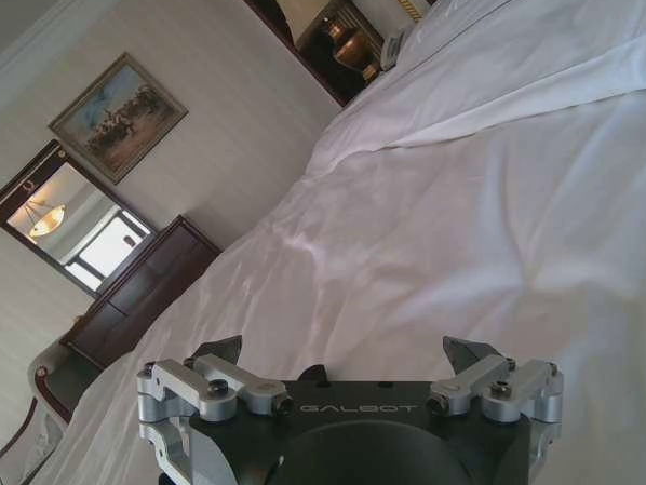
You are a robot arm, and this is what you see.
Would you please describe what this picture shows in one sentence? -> A black and silver robot gripper is held over a bed with white bedding in a tilted view of a room with dark wooden furniture, a mirror and a framed painting.
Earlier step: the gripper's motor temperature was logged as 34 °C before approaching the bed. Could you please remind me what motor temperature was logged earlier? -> 34 °C
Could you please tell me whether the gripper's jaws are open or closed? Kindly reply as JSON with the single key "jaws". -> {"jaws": "open"}
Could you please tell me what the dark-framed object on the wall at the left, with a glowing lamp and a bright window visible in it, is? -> It is a mirror.
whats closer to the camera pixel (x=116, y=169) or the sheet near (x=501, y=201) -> Closer: the sheet near (x=501, y=201)
